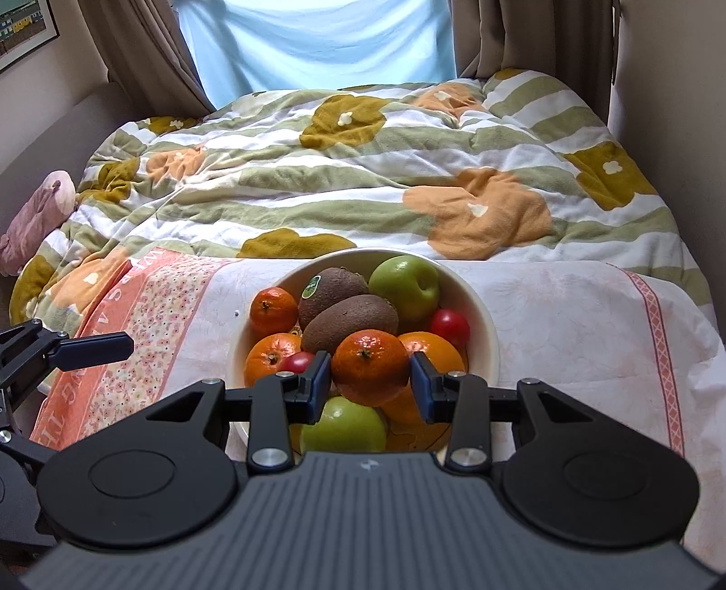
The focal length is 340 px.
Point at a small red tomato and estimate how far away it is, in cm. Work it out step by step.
Pixel: (449, 324)
Opposite edges: (433, 315), (470, 337)
Span in pixels = √((470 − 433)² + (337 − 315)²) = 43 px
Real span ≈ 3.1 cm
Depth = focal length × real span / span in pixels = 340 × 3.1 / 43 = 24.5 cm
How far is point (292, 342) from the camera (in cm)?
22.7
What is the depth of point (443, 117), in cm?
77.6
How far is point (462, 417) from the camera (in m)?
0.073
